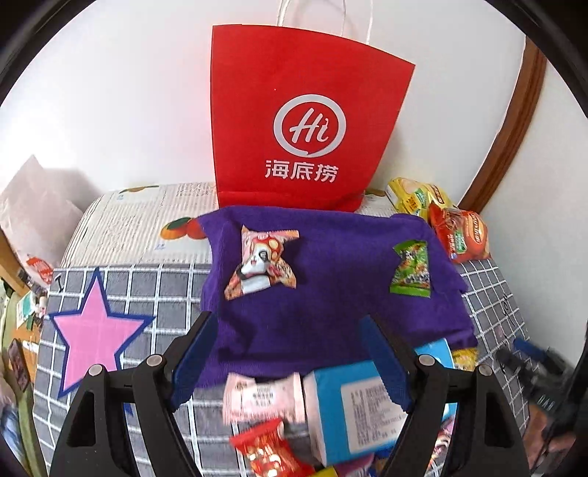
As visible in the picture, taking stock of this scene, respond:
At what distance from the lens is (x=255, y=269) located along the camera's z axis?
8.80 inches

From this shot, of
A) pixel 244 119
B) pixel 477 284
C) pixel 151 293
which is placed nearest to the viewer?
pixel 244 119

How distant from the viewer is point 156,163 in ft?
1.087

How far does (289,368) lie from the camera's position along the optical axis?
0.614ft

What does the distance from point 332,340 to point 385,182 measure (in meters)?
0.380

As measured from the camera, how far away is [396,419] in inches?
5.53

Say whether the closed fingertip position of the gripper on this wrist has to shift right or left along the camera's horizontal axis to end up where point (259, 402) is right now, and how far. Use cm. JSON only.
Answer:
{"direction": "left", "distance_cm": 2.8}

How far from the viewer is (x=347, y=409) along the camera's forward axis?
0.145 metres

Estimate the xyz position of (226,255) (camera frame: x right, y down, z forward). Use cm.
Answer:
(-7.3, 0.0, 25.2)

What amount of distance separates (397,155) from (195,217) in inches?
16.30

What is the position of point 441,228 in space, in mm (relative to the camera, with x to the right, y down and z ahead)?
(269, -48, 336)

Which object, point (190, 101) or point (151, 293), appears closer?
point (151, 293)

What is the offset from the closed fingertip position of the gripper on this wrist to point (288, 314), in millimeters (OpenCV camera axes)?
(-2, 32, 119)

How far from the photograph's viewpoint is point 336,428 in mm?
136

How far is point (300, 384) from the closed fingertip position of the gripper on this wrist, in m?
0.113

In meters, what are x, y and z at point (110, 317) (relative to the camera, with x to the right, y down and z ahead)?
(-0.220, 0.077, 0.204)

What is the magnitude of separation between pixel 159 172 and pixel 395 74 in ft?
1.323

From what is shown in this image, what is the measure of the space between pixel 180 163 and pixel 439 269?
46.8 cm

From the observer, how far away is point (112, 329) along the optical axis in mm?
197

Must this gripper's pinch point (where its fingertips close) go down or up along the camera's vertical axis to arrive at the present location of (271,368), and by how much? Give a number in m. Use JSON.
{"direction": "down", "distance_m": 0.067}

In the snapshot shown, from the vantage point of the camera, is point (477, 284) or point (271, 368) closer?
point (271, 368)

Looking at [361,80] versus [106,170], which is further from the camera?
[106,170]

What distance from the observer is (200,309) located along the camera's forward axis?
21.7 centimetres

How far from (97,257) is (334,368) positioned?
34.8 cm

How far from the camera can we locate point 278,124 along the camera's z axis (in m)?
0.223

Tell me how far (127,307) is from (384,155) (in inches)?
20.17

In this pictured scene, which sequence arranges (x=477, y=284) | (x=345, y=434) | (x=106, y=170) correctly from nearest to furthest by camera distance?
(x=345, y=434), (x=106, y=170), (x=477, y=284)
